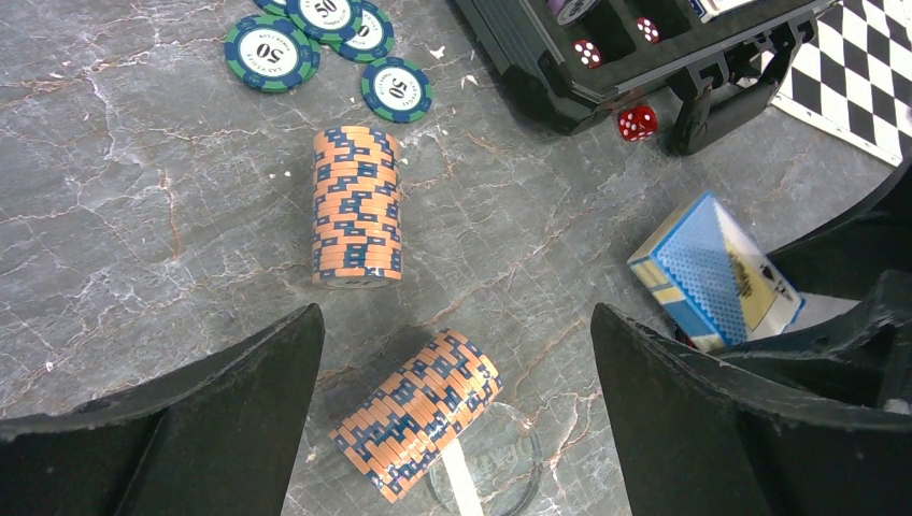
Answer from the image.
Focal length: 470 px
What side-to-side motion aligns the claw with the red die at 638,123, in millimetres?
Right by 118 mm
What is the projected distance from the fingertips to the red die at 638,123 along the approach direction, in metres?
0.181 m
